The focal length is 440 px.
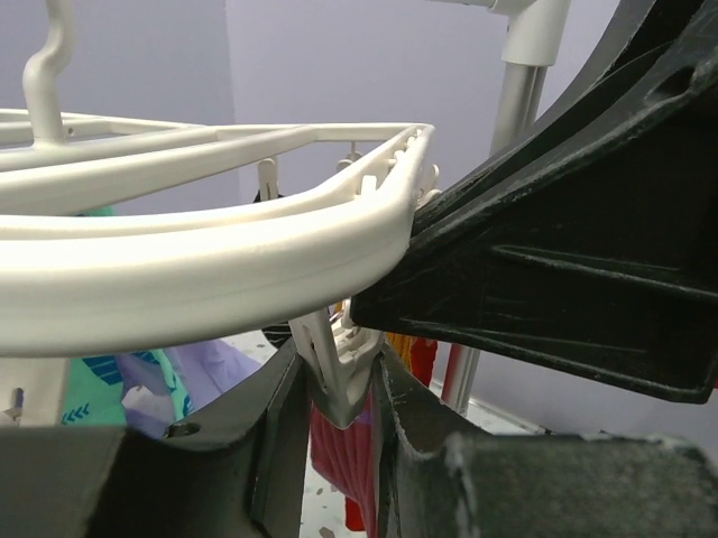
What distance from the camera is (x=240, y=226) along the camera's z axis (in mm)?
68

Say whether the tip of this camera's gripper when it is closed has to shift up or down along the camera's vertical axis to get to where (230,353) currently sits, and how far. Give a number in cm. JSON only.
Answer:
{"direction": "down", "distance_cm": 10.1}

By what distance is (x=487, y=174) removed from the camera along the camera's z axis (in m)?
0.116

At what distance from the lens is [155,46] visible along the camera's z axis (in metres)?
0.615

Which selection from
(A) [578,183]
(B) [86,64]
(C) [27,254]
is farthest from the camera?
(B) [86,64]

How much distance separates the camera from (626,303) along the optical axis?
9.6 cm

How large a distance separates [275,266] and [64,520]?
0.142 feet

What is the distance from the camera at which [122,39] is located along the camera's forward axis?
57.4cm

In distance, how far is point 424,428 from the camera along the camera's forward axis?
0.241ft

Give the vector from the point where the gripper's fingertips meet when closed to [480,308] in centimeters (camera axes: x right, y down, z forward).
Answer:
(3.5, -1.6, -4.5)

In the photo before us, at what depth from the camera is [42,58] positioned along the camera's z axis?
0.205 meters

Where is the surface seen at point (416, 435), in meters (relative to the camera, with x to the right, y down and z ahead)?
(0.008, 0.026, 0.070)

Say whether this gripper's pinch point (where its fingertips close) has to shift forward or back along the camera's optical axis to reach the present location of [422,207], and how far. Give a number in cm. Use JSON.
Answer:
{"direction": "back", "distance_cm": 2.8}

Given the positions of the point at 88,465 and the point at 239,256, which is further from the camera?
the point at 239,256

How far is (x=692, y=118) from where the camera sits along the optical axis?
83 millimetres

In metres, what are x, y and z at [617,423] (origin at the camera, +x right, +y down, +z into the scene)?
(0.370, 0.221, 0.637)

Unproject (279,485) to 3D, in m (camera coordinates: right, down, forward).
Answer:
(-0.016, 0.041, 0.083)

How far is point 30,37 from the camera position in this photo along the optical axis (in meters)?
0.487

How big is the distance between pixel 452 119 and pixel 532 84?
0.386 m

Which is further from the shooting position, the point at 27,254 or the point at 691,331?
the point at 691,331

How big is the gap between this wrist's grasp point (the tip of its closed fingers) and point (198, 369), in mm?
571

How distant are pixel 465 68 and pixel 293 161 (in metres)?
0.322

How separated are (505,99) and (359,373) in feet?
0.550

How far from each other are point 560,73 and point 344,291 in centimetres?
50.5

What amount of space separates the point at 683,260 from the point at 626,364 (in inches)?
1.00

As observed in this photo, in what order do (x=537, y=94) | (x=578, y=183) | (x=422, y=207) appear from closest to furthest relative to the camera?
(x=578, y=183) → (x=422, y=207) → (x=537, y=94)
